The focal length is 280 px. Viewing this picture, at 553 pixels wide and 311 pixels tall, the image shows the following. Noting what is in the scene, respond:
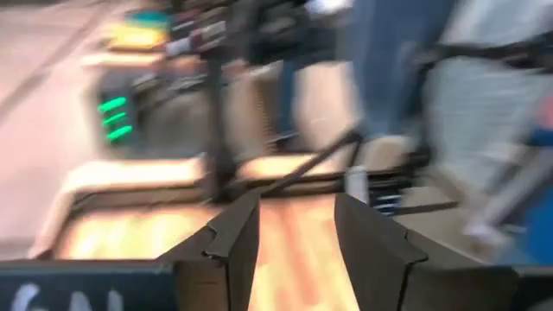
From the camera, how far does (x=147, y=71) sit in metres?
1.46

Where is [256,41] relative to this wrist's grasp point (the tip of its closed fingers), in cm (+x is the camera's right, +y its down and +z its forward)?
(-3.4, -14.3, 18.7)

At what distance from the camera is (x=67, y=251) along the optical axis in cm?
59.9

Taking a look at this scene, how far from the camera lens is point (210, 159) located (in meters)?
0.69

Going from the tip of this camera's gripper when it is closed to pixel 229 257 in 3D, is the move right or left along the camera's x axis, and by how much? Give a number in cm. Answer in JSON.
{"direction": "left", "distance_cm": 2.1}

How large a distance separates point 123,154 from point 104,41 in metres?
0.80

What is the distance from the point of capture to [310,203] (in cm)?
82.5

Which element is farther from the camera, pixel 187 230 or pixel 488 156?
pixel 488 156

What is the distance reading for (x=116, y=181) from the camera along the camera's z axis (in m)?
0.77

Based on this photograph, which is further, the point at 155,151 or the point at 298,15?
the point at 155,151

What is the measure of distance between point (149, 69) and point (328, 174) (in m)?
1.13

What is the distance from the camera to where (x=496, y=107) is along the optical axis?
207.7cm

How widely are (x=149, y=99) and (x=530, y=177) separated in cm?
253.0

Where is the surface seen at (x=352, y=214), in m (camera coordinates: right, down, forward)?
(0.023, 0.018, 0.088)

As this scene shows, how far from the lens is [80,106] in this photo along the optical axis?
2434 millimetres

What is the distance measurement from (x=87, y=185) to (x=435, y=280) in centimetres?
87.2

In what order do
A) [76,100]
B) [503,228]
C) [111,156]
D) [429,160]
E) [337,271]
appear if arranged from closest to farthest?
1. [337,271]
2. [429,160]
3. [503,228]
4. [111,156]
5. [76,100]

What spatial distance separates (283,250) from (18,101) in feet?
9.46

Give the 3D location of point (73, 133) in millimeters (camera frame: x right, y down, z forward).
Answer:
(-1583, -189, 2143)

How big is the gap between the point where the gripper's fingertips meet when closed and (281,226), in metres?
0.66

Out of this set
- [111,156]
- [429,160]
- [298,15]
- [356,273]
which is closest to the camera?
[356,273]

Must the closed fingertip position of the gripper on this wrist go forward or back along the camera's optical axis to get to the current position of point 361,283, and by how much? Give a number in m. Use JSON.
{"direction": "back", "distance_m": 0.026}

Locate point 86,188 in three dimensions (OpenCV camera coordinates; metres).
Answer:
(-0.498, 0.080, 0.720)

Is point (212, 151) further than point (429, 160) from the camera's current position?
No

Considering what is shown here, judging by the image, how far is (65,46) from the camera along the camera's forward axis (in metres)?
3.37

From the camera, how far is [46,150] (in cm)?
196.3

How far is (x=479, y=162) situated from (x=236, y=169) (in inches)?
90.59
